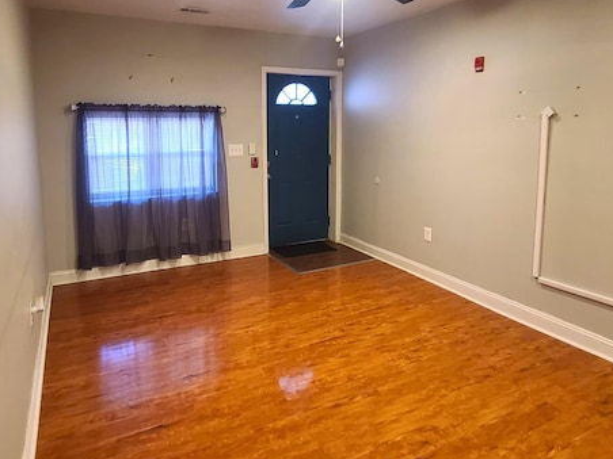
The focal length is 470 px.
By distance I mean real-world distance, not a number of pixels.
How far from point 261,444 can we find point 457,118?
10.4 ft

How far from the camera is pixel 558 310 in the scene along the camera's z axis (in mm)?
3488

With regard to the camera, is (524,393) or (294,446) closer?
(294,446)

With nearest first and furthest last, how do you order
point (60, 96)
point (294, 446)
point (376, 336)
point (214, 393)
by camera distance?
point (294, 446) < point (214, 393) < point (376, 336) < point (60, 96)

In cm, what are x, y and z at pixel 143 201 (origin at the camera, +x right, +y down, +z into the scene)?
(-165, -29, 458)

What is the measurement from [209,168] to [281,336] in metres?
2.26

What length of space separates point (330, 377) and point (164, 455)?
107cm

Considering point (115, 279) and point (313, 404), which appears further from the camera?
point (115, 279)

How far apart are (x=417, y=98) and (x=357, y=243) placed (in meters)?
1.89

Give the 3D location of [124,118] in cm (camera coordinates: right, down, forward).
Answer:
(-176, -107, 436)

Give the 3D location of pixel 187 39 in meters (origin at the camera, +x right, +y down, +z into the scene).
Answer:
(-1.21, -1.93, 4.64)

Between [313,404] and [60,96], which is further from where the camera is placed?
[60,96]

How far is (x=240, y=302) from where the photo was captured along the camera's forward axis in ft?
13.0

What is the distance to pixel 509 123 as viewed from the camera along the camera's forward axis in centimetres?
369

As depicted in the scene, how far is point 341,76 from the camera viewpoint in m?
5.61

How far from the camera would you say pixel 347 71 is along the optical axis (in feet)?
18.1

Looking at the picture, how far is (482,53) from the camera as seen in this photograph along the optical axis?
12.7 feet

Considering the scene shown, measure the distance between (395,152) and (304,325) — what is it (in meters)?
2.28

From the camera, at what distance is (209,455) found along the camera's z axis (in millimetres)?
2095

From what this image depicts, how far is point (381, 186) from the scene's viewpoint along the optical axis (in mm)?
5196

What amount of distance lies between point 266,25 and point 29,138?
2.65m

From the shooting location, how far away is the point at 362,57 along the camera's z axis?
525 centimetres

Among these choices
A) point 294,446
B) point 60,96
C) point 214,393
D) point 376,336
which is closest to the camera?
point 294,446
